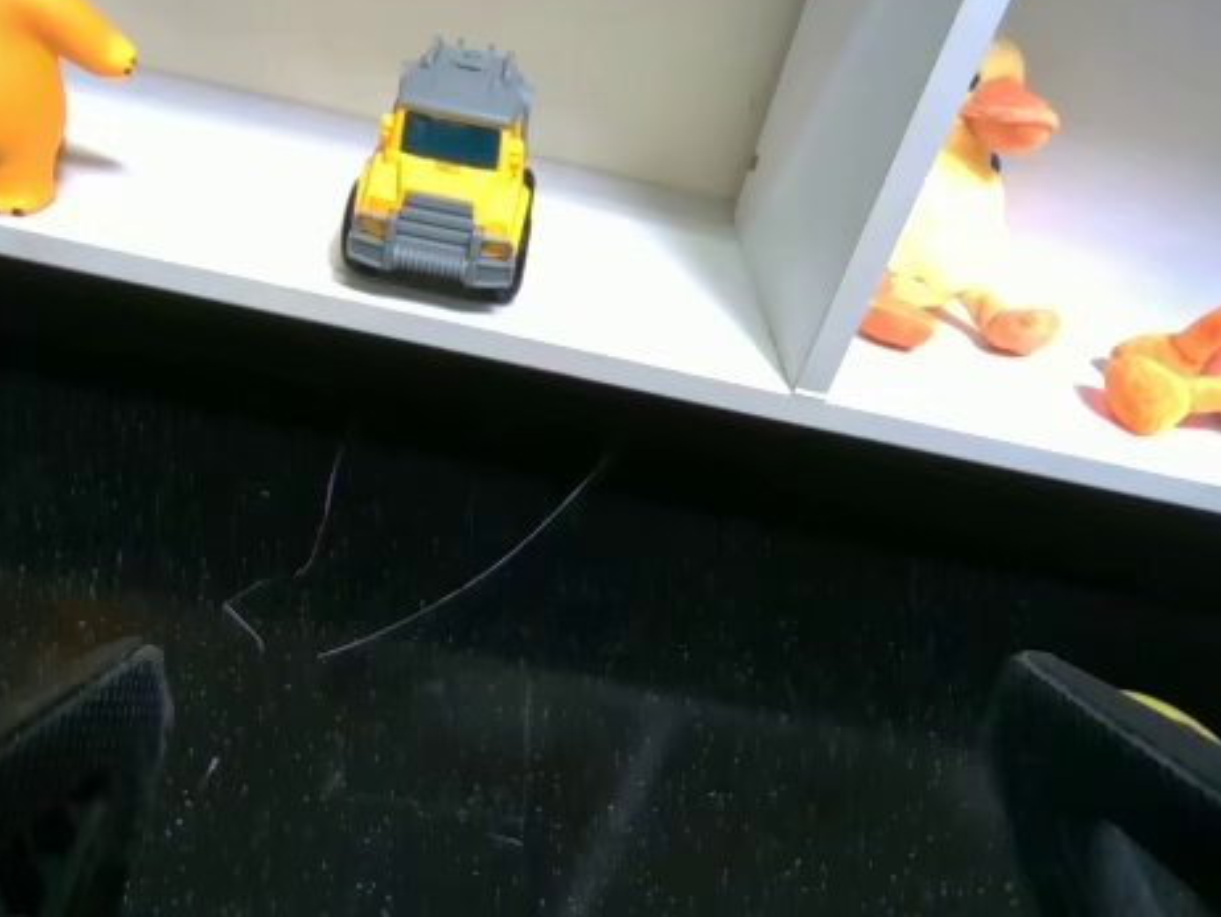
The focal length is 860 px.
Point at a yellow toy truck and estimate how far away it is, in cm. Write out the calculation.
Position in the image: (442, 194)
Endpoints: (426, 276), (479, 52)
Span in the image = √((479 − 426)² + (276 − 52)²) = 230 px
True span ≈ 7.9 cm
Distance from the camera = focal length × true span ÷ span in the image = 860 × 7.9 ÷ 230 = 29.5 cm
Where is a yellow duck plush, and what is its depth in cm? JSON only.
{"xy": [947, 268], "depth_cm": 35.1}
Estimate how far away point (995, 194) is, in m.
0.354
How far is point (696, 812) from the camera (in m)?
0.259
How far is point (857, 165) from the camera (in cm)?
28.3
